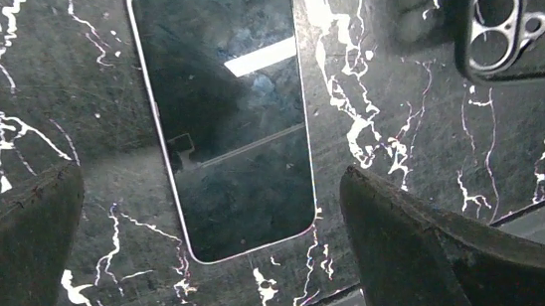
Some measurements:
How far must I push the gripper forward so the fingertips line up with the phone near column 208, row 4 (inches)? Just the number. 3.0
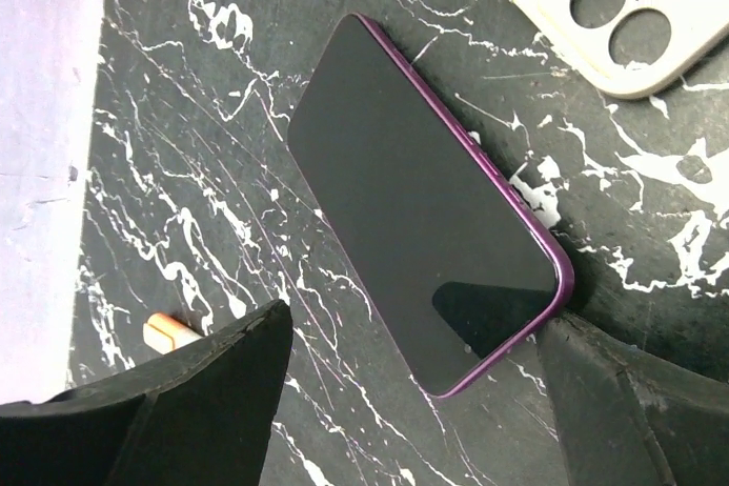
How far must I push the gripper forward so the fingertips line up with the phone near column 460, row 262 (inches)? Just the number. 0.5
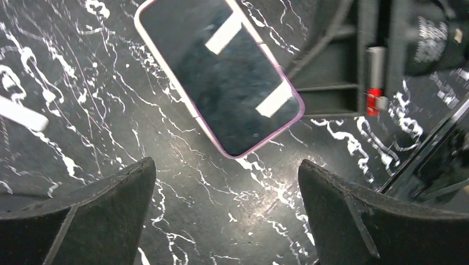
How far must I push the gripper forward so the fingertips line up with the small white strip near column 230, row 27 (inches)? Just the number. 4.0
